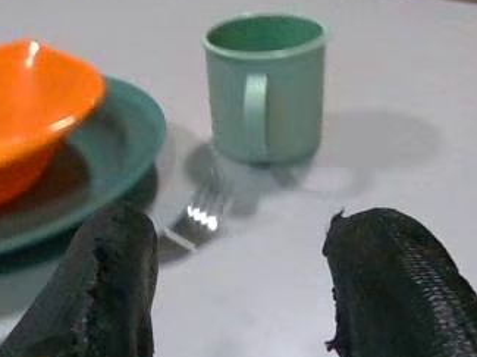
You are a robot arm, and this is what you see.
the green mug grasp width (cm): 7.4
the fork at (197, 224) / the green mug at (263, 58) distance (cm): 10.6
